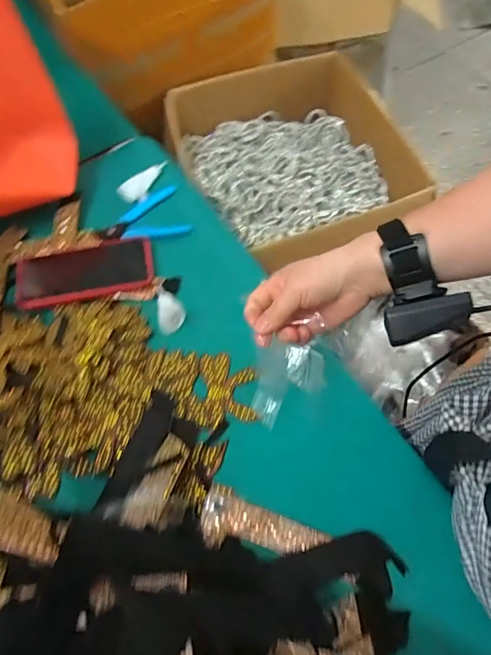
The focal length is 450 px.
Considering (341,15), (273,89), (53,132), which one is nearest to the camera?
(53,132)

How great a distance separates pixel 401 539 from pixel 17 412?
41.2cm

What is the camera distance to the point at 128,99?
0.867 m

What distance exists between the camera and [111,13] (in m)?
0.710

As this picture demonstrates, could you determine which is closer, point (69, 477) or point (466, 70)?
point (69, 477)

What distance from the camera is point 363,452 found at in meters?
0.478

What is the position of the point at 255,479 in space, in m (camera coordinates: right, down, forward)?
(0.011, 0.157, 0.461)

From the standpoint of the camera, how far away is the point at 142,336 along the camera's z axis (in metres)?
0.529

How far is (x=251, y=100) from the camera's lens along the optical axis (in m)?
0.929

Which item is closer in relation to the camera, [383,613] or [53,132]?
[383,613]

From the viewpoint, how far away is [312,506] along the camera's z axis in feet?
1.479

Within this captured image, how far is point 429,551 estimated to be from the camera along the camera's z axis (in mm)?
422

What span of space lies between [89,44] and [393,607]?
2.963 ft

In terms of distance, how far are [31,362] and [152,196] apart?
0.273 metres

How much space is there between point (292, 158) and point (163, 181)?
1.181 ft

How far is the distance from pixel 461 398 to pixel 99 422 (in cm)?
35.4

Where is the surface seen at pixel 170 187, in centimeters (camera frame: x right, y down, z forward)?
(-10.7, -19.9, 63.6)

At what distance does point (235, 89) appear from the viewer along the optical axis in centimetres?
89.8

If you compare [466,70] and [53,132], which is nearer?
[53,132]

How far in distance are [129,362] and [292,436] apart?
199mm

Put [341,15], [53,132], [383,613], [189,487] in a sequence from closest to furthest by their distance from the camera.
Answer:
[383,613] < [189,487] < [53,132] < [341,15]

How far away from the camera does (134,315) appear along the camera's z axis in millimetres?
542

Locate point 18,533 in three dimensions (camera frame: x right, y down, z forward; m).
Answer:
(-0.178, 0.162, 0.352)
